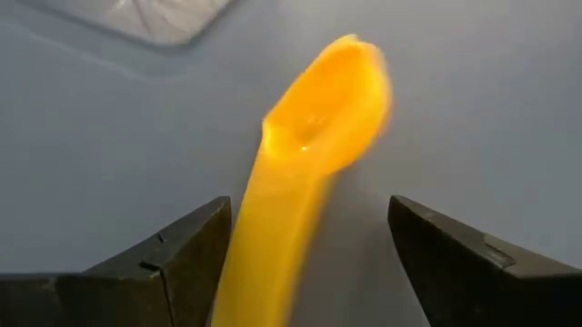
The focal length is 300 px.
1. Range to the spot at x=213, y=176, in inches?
5.3 inches
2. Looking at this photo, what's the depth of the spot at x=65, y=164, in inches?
5.2 inches
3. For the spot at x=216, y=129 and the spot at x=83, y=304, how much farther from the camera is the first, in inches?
4.2 inches
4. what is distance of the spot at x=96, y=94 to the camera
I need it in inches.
6.0 inches
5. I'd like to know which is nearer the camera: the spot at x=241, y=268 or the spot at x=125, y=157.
The spot at x=241, y=268
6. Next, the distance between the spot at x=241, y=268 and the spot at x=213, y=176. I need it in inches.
1.7 inches
